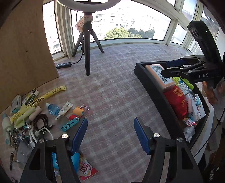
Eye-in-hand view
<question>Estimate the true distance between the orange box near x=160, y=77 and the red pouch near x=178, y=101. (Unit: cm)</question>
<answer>10.4</answer>
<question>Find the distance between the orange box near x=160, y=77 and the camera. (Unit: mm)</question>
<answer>256</answer>
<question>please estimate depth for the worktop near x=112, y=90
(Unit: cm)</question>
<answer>27.3</answer>
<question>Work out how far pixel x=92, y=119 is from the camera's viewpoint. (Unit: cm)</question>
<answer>21.7</answer>
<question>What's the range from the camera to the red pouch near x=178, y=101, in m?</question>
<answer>0.221</answer>
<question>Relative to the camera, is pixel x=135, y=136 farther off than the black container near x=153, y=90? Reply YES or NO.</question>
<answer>NO</answer>
